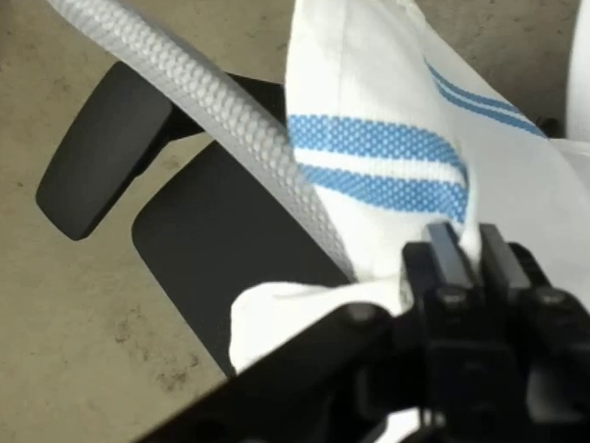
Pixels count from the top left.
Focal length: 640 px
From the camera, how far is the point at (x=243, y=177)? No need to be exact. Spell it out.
eight hundred sixty-four millimetres
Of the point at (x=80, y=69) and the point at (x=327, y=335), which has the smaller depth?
the point at (x=327, y=335)
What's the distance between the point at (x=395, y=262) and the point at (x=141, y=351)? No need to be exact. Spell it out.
one thousand three hundred ninety-two millimetres
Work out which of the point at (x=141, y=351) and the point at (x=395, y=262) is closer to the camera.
the point at (x=395, y=262)
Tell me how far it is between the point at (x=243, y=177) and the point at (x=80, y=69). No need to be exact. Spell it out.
seven hundred forty-five millimetres
